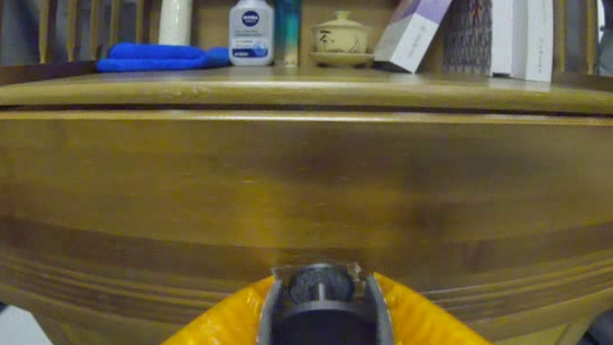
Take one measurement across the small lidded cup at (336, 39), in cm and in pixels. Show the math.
True size ≈ 7.2 cm
Opposite edges: (315, 39), (371, 39)
Apparent size = 371 − 315 = 56 px
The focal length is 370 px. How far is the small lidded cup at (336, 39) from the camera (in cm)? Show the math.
Depth = focal length × true size / apparent size = 370 × 7.2 / 56 = 47.6 cm
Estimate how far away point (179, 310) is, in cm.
14.4
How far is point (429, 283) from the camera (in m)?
0.146
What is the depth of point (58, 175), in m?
0.124
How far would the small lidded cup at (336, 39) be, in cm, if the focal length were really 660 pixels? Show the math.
Depth = focal length × true size / apparent size = 660 × 7.2 / 56 = 84.9 cm
